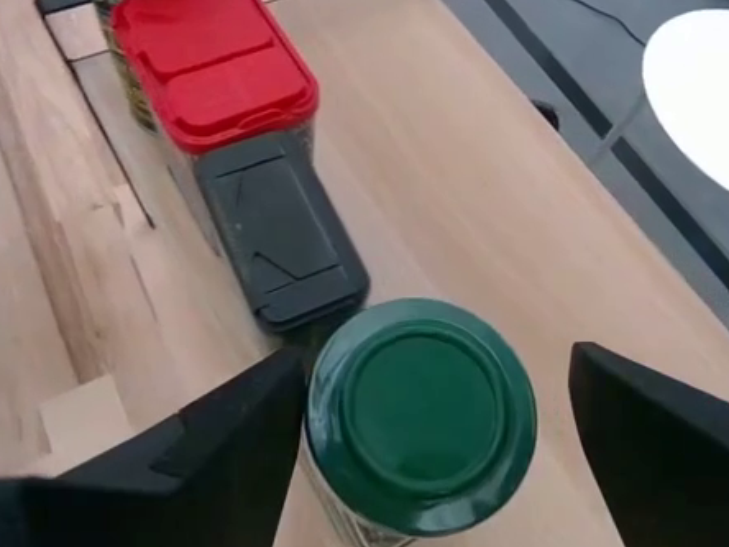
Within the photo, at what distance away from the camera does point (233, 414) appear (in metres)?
0.075

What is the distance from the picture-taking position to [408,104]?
0.275 m

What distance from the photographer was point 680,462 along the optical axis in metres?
0.070

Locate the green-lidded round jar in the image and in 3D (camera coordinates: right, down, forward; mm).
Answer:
[421, 411], at (11, 26, 99)

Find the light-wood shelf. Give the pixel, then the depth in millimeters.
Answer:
[526,194], 258 millimeters

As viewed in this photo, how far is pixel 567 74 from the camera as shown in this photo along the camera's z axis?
172.9 centimetres

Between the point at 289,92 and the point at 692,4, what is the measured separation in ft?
7.924

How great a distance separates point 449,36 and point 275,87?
0.567 feet

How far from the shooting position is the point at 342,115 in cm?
26.8

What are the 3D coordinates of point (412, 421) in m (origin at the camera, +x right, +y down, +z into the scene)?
(0.009, 0.027, 0.098)

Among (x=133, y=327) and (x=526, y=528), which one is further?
(x=133, y=327)

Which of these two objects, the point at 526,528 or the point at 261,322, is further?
the point at 526,528

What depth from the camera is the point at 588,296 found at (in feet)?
0.779

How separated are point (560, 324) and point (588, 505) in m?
0.073

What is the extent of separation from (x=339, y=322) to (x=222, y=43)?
9.8cm

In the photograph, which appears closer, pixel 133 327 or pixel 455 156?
pixel 455 156

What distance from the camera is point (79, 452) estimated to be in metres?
0.328

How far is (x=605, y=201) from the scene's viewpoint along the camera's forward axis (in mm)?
260

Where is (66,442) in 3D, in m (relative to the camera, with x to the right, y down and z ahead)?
(-0.180, 0.102, 0.330)
